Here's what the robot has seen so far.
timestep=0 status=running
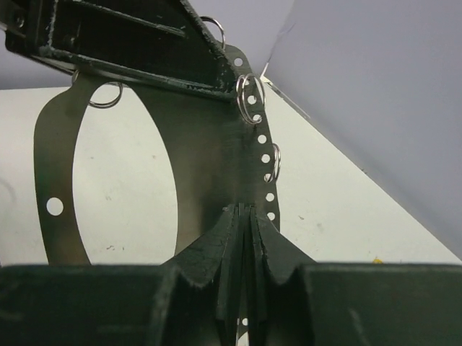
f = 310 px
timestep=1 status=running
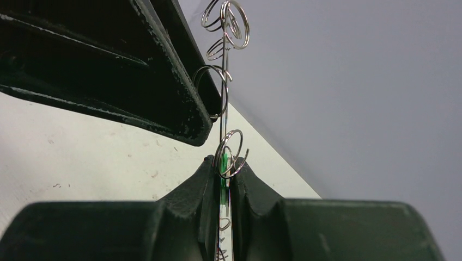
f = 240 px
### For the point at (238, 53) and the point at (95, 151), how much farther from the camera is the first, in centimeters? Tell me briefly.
Roughly 41.2 centimetres farther from the camera.

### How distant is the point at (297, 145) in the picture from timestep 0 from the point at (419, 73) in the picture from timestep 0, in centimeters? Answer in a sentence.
It comes to 30.0 centimetres.

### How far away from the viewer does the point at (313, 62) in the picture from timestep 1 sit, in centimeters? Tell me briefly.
Looks like 71.2 centimetres.

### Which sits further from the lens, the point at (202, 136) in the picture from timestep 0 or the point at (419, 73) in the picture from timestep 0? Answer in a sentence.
I think the point at (419, 73) in the picture from timestep 0.

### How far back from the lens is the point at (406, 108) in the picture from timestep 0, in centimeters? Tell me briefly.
Looks like 67.7 centimetres.

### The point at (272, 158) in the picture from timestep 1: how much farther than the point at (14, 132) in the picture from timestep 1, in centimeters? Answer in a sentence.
That's about 39.5 centimetres.

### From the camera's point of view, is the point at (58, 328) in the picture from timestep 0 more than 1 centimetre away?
yes

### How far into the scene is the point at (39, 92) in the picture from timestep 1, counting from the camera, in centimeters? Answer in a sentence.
The point at (39, 92) in the picture from timestep 1 sits about 8.5 centimetres away.

